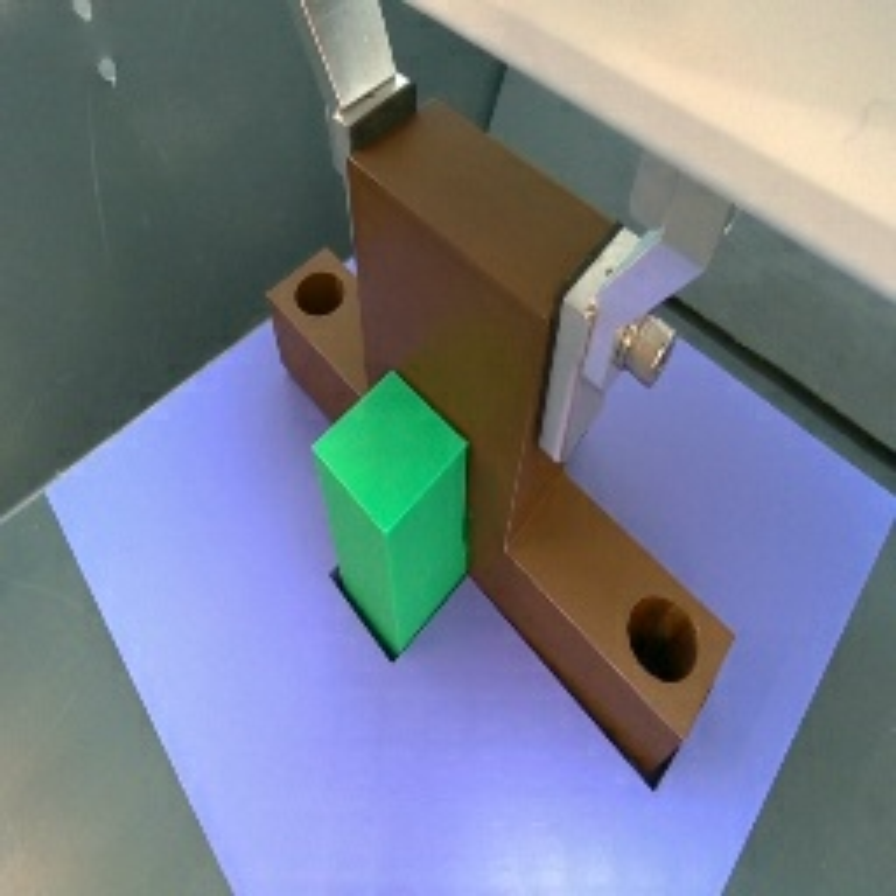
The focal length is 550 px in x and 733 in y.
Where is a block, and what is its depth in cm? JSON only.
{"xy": [393, 474], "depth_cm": 14.1}
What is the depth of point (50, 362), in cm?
25.8
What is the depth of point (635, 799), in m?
0.154
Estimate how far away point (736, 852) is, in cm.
14.8
